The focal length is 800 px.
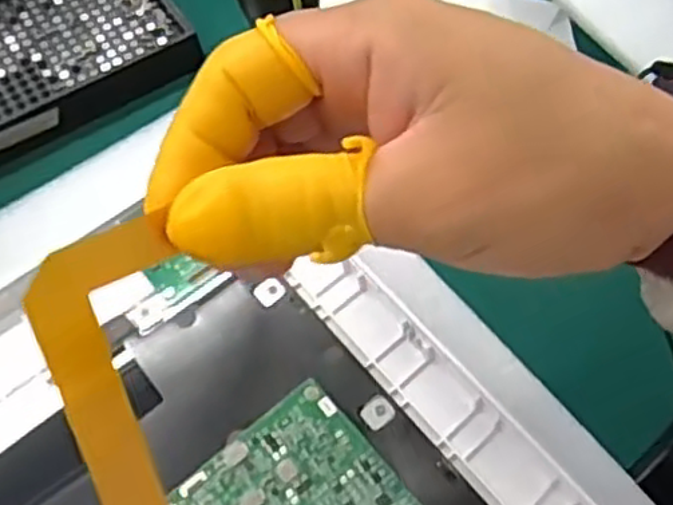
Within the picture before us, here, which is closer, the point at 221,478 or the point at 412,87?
the point at 412,87

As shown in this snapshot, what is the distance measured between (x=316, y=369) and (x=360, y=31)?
0.185m

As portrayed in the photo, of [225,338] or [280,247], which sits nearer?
[280,247]

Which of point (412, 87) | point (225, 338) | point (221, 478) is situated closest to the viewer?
point (412, 87)

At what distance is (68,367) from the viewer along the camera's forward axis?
187 mm

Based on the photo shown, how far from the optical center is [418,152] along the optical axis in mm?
175

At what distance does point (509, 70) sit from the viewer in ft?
0.570

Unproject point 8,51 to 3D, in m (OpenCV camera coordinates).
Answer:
(-0.159, -0.102, 0.433)

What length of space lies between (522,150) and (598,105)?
0.077 ft

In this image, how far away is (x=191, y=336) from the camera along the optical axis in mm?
347

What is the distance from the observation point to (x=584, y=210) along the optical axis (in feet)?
0.571

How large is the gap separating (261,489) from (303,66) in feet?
0.586

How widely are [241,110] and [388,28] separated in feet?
0.129

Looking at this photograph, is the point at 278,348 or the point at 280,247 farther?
the point at 278,348

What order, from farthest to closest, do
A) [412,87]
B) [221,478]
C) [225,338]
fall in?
[225,338] → [221,478] → [412,87]

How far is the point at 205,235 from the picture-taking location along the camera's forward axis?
7.17 inches

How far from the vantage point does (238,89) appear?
7.49 inches

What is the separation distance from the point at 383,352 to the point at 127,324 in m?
0.104

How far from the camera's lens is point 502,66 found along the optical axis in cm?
17.5

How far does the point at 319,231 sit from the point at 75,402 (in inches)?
2.48

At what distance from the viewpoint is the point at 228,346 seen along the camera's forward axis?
1.135ft

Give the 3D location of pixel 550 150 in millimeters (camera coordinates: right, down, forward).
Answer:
(47, -22, 169)

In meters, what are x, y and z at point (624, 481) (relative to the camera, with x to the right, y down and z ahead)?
(0.112, 0.089, 0.308)
